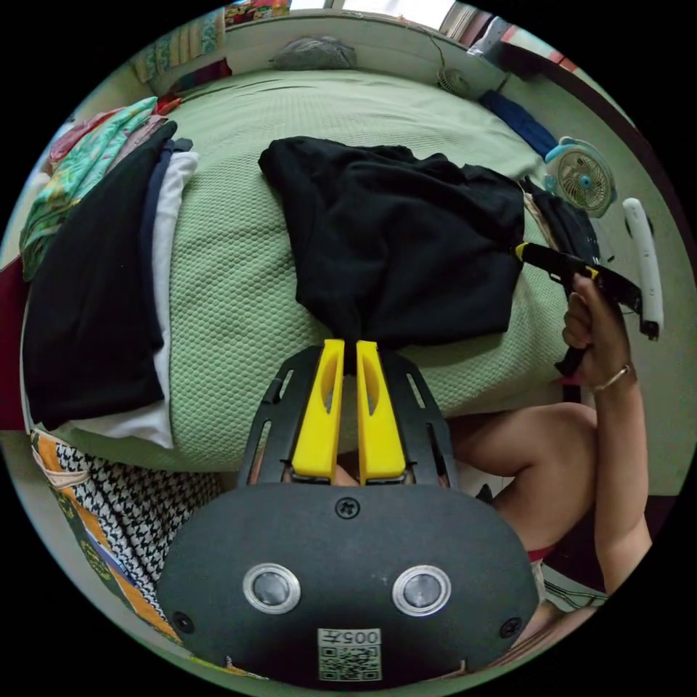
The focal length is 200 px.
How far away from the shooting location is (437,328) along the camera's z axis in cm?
20.5

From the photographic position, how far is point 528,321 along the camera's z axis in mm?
228

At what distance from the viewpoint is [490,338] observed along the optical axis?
0.216 m

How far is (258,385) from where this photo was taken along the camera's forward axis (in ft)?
0.606

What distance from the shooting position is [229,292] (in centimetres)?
17.9

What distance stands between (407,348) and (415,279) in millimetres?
73

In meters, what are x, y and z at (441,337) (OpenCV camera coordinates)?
(0.098, -0.018, 0.208)

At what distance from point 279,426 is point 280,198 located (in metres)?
0.246

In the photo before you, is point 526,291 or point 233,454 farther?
point 526,291

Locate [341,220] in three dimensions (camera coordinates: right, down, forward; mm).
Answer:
(-9, -141, 188)

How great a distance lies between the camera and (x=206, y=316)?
0.175m

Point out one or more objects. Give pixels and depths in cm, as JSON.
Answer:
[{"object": "black t-shirt", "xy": [396, 240], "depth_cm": 20.1}, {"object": "bed", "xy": [233, 290], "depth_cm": 18.0}]

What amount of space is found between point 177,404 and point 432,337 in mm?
282

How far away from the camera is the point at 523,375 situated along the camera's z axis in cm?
23.4

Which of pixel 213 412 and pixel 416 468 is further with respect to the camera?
pixel 213 412

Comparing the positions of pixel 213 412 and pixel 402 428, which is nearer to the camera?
pixel 402 428

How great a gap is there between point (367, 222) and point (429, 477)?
219 millimetres

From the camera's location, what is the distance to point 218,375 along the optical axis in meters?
0.176
